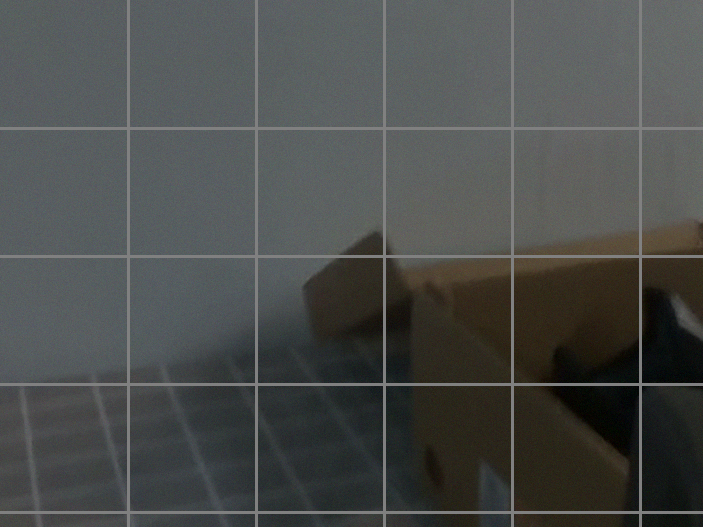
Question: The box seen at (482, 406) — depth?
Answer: 552mm.

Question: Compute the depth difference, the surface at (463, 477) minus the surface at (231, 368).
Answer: -229mm.

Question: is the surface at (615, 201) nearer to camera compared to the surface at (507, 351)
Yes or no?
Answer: No.

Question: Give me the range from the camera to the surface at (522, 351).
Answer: 633mm.

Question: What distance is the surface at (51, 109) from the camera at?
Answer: 714mm.

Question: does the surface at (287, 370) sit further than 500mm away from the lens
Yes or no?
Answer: Yes.

